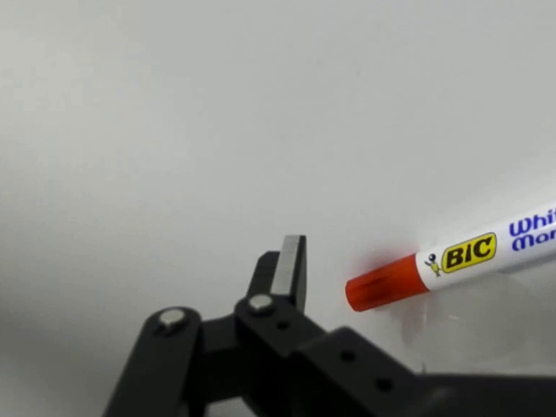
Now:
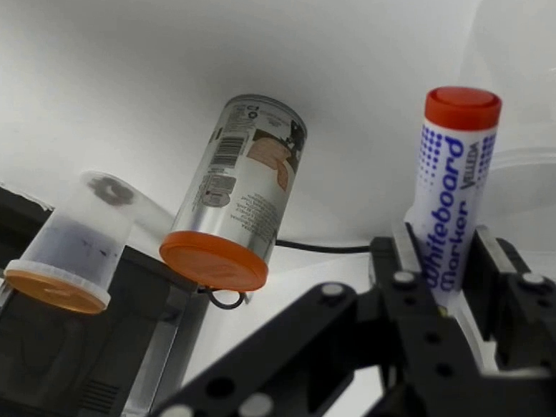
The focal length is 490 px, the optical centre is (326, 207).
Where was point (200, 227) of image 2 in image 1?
out of view
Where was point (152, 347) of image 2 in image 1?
out of view
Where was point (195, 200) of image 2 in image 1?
out of view
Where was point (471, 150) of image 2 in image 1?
moved
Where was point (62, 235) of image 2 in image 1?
out of view
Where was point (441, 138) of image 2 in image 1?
moved
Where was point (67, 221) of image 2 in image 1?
out of view
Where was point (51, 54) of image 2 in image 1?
out of view
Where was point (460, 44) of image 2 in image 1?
hidden
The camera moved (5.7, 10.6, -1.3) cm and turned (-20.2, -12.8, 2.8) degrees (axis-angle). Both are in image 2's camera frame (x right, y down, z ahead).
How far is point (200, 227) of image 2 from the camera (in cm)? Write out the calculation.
Match in image 1: out of view, so can't triangulate
Estimated depth ≈ 32.3 cm
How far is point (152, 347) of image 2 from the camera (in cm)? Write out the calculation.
Match in image 1: out of view, so can't triangulate
Estimated depth ≈ 75.0 cm
